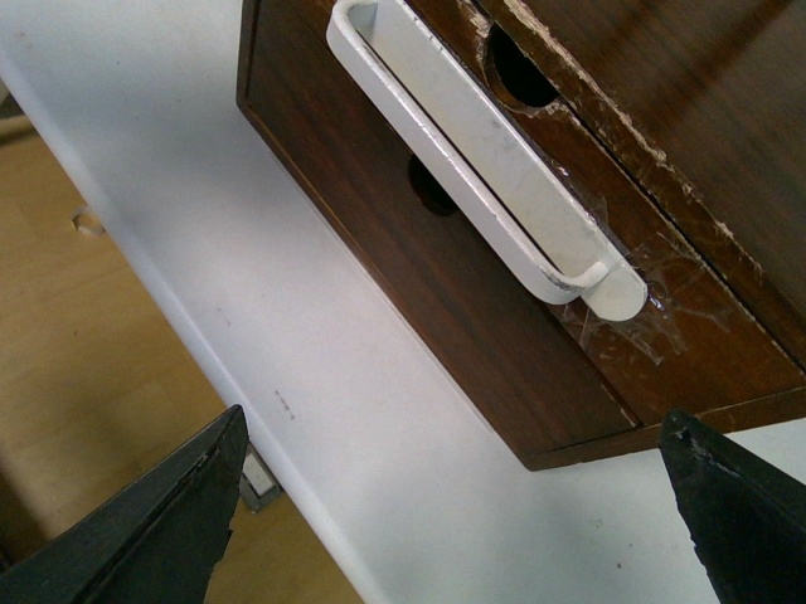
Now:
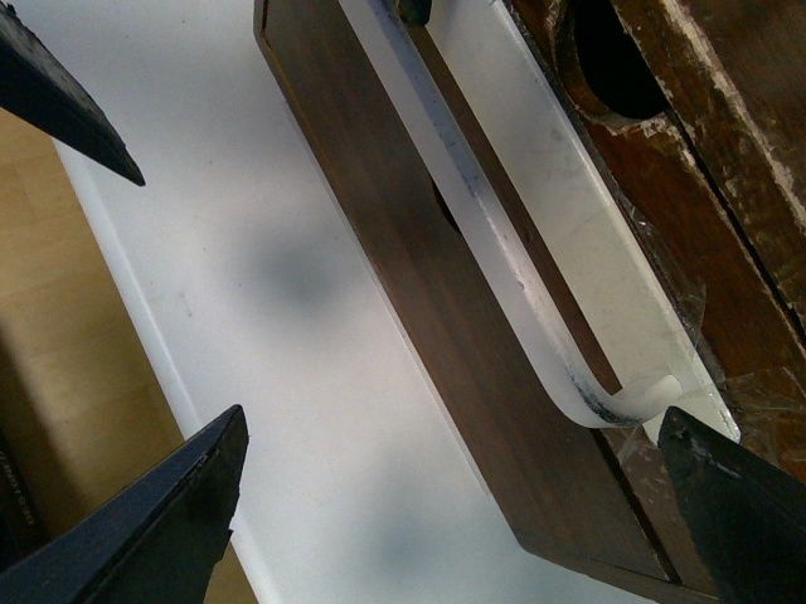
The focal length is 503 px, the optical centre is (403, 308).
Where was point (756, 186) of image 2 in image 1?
[614, 128]
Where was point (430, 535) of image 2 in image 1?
[453, 470]
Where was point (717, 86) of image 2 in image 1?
[580, 77]
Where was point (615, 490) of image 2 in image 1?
[584, 370]
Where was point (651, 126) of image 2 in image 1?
[551, 107]
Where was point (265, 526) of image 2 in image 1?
[321, 482]
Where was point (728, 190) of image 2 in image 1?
[601, 134]
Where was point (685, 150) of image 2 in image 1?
[573, 117]
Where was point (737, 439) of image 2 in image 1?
[645, 290]
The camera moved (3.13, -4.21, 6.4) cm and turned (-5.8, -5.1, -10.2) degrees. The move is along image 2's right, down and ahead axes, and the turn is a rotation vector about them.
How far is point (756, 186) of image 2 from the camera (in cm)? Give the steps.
In image 1: (614, 128)
Lens distortion: small
Corrected for the turn = (614, 128) rotated by (5.8, 5.1, 10.2) degrees = (715, 107)
Parallax in y = 107 - 186 = -79 px
Pixels from centre = 107 - 308 = -201 px
Depth = (focal length · move down - pixels from centre · move ahead) / parallax = (503 · (-4.21) - (-201) · 6.4) / (-79) = (-2117.63 - (-1286.4)) / (-79) = -831.23 / (-79) = 10.5 cm
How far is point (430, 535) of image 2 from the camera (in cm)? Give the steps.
In image 1: (453, 470)
Lens distortion: small
Corrected for the turn = (453, 470) rotated by (5.8, 5.1, 10.2) degrees = (472, 427)
Parallax in y = 427 - 535 = -108 px
Pixels from centre = 427 - 308 = 119 px
Depth = (focal length · move down - pixels from centre · move ahead) / parallax = (503 · (-4.21) - 119 · 6.4) / (-108) = (-2117.63 - 761.6) / (-108) = -2879.23 / (-108) = 26.7 cm
